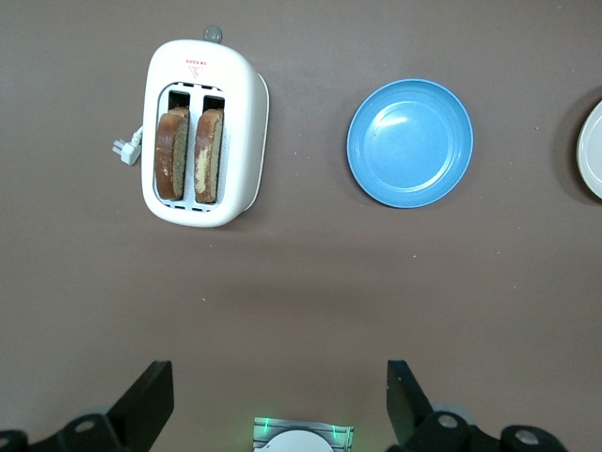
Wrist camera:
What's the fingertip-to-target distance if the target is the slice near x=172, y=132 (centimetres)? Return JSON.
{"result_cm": 31.1}

